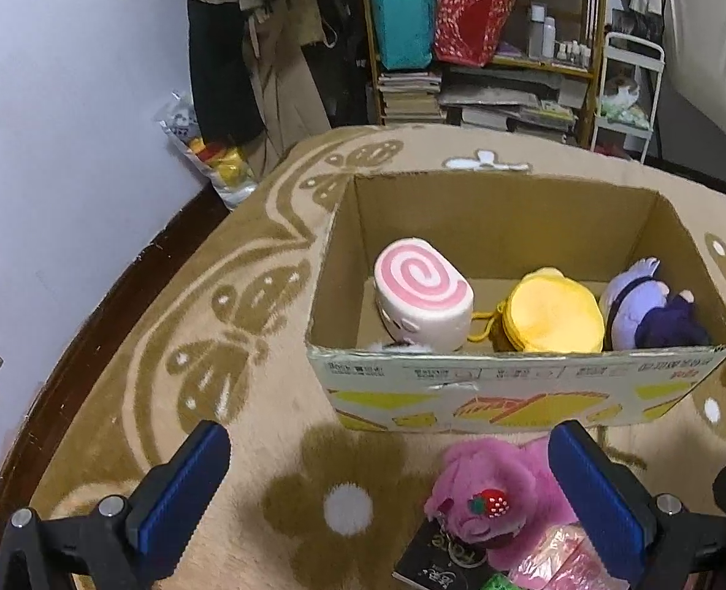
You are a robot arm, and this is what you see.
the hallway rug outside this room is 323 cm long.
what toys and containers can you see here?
a cardboard box, a pink plush, a white and pink roll-shaped toy, a round yellow pouch, a purple doll
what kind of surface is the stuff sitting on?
it's all on a soft, fuzzy beige and brown blanket or carpet.
Is the black tag at 439,559 nearer to the camera than the purple plush at 652,313, or the other way round?
The black tag.
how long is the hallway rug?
the hallway rug is 323 cm long.
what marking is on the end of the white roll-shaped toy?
it has a pink and white spiral swirl on it.
